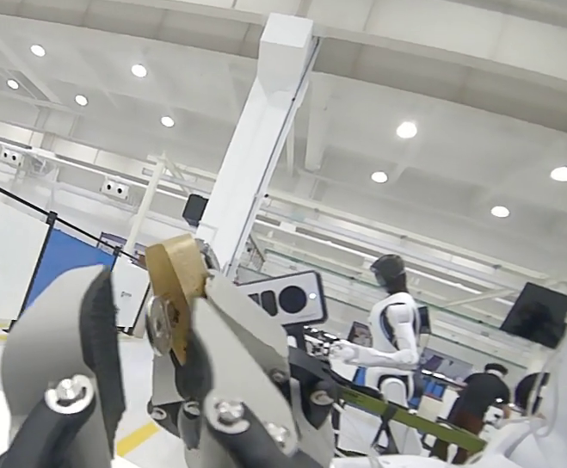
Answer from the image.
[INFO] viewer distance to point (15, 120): 6.85 m
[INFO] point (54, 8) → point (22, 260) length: 4.34 m
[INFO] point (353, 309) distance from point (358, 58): 3.66 m
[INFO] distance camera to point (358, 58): 5.71 m
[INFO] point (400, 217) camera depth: 7.50 m
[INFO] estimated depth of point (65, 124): 7.05 m
